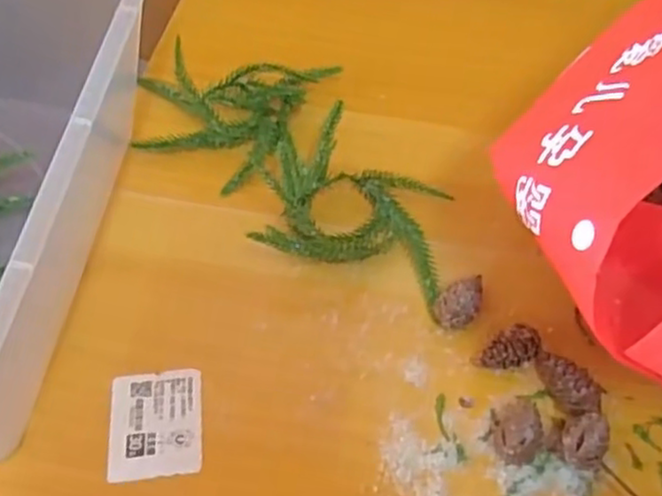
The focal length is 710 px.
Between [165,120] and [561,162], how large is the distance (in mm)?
300

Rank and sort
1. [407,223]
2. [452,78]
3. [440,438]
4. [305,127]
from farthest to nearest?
[452,78]
[305,127]
[407,223]
[440,438]

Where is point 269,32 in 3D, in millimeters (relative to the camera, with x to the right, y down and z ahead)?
(-50, -176, 581)

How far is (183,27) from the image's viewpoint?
56.4 centimetres

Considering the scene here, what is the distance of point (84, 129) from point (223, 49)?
0.276 metres

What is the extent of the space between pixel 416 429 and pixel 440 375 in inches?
1.36

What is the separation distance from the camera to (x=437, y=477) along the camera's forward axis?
1.166 feet

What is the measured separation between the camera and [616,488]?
13.67 inches

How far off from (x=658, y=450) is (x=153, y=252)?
309 millimetres

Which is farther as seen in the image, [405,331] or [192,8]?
[192,8]

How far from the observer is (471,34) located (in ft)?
1.892

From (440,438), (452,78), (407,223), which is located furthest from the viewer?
(452,78)

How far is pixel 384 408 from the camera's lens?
0.377m

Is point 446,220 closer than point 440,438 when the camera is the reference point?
No

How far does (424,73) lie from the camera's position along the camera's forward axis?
1.891ft

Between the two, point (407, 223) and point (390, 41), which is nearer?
point (407, 223)

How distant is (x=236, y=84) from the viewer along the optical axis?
0.498 metres

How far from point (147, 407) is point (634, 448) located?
0.851 feet

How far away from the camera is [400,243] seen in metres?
0.430

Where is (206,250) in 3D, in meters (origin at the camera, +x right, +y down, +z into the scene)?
(-0.078, 0.002, 0.442)

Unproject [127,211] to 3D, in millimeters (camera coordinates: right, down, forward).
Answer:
(-131, -23, 456)

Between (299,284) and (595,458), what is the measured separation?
0.616 feet

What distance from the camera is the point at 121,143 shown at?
18.58 inches
